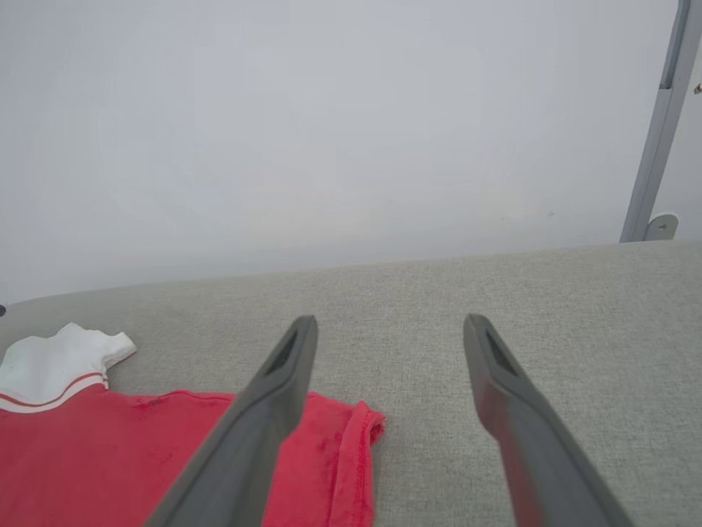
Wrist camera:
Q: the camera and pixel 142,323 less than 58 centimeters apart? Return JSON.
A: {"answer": true}
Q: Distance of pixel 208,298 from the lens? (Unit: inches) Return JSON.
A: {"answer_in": 16.8}
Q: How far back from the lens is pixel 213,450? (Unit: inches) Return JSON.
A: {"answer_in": 2.8}
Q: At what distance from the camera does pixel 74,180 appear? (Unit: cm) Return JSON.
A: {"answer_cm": 55.4}
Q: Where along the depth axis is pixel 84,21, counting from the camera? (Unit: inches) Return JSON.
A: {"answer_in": 16.5}
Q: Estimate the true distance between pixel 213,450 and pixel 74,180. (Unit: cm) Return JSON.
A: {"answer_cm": 63.3}
